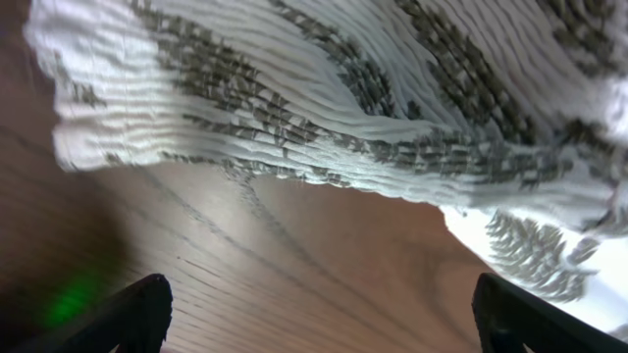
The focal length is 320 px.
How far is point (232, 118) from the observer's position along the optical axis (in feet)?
0.398

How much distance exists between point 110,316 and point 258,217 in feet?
0.256

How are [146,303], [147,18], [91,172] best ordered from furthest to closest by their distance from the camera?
[91,172], [147,18], [146,303]

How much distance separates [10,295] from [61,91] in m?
0.111

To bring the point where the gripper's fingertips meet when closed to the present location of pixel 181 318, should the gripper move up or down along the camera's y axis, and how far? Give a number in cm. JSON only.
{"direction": "down", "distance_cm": 4.0}

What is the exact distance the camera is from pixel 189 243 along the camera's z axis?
14.7cm

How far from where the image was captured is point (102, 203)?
134 mm

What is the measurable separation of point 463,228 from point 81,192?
0.560 feet

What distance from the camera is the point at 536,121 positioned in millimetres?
127

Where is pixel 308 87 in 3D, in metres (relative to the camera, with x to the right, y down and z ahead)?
(-0.003, -0.033, 0.118)

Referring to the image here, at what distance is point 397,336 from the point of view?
0.186 meters

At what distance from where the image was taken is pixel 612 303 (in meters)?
0.185

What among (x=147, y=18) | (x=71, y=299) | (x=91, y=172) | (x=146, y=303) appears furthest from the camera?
(x=71, y=299)

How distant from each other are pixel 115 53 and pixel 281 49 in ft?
0.188

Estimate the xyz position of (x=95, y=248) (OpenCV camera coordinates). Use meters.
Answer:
(-0.101, 0.032, 0.144)

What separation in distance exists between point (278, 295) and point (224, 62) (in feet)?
0.378

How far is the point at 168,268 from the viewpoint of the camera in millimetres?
152

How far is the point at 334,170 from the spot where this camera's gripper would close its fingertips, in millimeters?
54

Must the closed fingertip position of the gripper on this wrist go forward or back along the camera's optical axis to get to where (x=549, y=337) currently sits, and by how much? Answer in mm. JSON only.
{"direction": "back", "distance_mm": 31}

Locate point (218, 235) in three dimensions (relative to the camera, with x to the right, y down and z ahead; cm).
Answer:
(-4.5, 2.7, 14.6)

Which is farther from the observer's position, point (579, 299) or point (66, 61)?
point (579, 299)

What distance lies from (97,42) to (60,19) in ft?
0.040

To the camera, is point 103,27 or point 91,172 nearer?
point 103,27

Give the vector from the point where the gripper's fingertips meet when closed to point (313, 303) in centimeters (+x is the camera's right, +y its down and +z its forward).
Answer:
(-0.1, 3.3, 7.4)

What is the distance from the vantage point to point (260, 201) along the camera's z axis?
140mm

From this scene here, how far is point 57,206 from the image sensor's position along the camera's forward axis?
0.133 m

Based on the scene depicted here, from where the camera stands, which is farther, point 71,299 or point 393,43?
point 71,299
